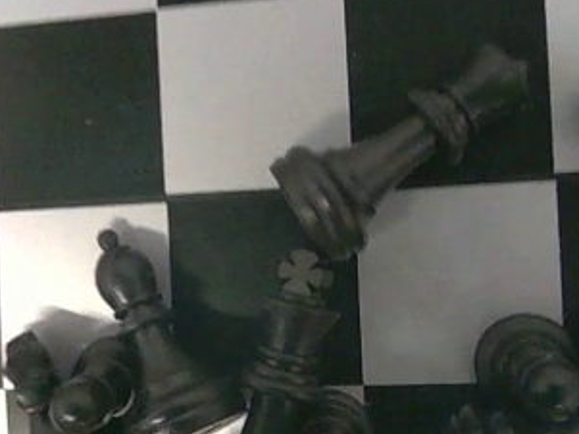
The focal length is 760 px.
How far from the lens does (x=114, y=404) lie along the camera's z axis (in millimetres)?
112

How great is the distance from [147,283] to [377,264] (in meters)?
0.04

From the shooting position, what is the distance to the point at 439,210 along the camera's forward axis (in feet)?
0.40

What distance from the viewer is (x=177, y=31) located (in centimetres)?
12.7

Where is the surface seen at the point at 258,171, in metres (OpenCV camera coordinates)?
(-0.005, -0.007, 0.125)

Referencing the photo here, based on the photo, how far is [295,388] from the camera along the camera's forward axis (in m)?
0.11

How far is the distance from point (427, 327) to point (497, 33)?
4.8cm

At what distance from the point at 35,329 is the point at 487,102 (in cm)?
8.4

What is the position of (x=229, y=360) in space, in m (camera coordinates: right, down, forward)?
(-0.010, 0.024, 0.126)

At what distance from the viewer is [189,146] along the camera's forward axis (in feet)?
0.41

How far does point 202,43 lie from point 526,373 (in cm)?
7.2

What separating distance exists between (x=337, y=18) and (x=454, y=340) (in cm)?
5.6

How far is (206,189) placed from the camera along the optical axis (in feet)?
0.41

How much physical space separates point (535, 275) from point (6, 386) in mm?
92

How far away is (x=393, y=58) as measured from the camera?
0.12 meters

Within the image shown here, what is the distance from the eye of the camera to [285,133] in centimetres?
12.5

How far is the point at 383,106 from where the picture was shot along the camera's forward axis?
4.84 inches

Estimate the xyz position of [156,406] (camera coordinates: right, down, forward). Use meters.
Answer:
(-0.020, 0.028, 0.109)
